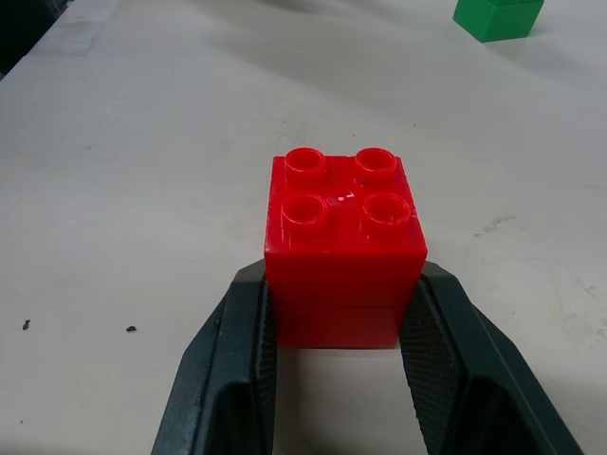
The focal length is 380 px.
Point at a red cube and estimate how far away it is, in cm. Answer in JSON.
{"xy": [346, 250], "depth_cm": 7.0}
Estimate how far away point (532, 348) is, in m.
0.09
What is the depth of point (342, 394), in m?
0.09
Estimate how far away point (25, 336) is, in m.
0.09
